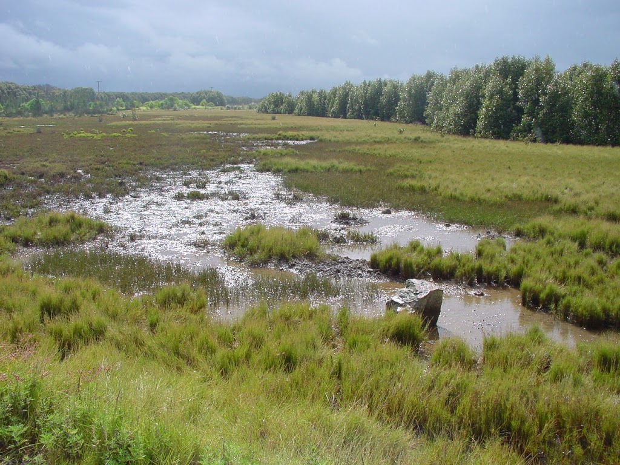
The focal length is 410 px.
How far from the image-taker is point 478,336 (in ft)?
24.2

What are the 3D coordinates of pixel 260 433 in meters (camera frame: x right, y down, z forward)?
(-0.44, 1.78, 3.60)

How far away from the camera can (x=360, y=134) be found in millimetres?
52781

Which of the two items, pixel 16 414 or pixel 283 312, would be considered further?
pixel 283 312

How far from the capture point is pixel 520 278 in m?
9.82

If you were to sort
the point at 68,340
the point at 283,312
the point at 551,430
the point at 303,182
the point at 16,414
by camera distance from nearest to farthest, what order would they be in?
the point at 16,414
the point at 551,430
the point at 68,340
the point at 283,312
the point at 303,182

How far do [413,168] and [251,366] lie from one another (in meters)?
22.8

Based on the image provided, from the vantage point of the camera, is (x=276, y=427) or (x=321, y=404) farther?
(x=321, y=404)

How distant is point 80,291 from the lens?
7855 millimetres

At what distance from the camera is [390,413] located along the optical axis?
4445 millimetres

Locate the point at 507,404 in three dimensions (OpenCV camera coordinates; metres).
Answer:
(2.19, 1.91, 4.50)

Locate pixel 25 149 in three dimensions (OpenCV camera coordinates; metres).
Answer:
(-23.70, -6.93, 33.75)

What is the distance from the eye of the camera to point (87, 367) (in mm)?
4461

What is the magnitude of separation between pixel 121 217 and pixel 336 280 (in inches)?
382

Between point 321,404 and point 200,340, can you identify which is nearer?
point 321,404

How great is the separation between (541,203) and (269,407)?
17253 millimetres

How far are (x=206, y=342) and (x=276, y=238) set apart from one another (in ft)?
20.8

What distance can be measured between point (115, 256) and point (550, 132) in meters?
50.3

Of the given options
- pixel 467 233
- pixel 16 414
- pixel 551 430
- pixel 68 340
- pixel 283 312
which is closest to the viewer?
pixel 16 414

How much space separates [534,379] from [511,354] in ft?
2.96

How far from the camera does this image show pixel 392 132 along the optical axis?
56.4 m

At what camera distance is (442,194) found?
1934 centimetres

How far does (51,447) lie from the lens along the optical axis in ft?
9.41
